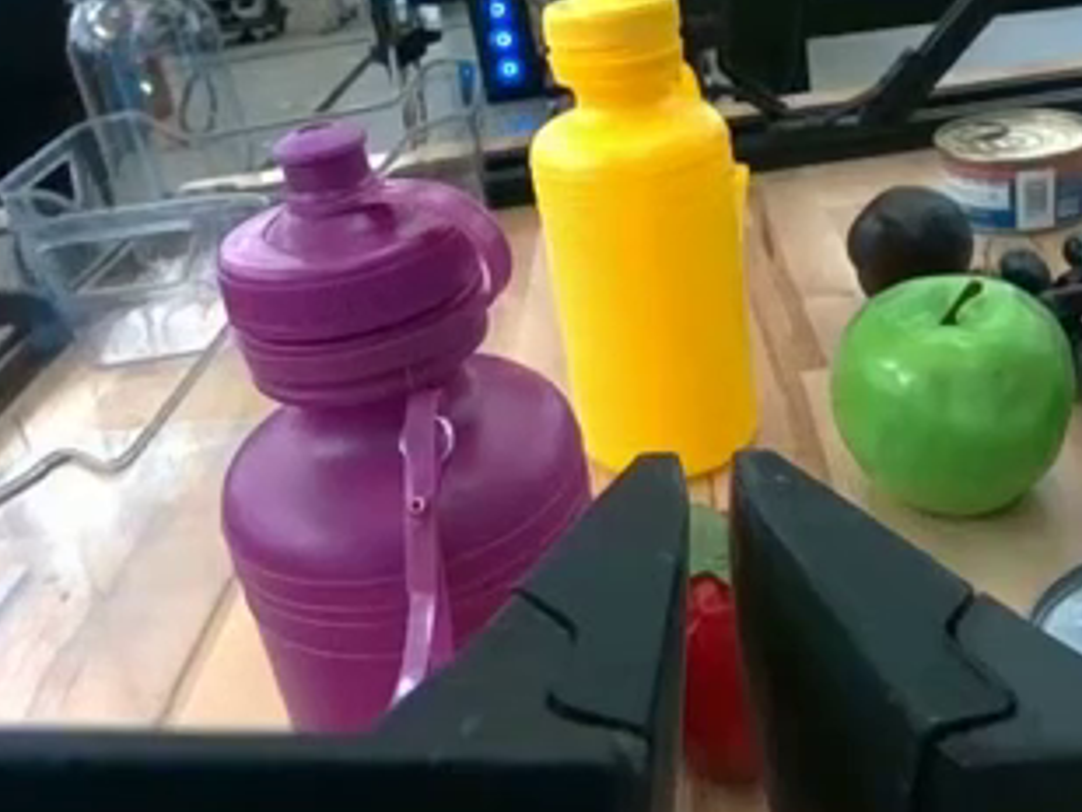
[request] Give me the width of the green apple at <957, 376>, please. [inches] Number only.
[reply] 3.0
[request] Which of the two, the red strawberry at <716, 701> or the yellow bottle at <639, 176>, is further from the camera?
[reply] yellow bottle
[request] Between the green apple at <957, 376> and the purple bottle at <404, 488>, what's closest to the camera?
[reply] purple bottle
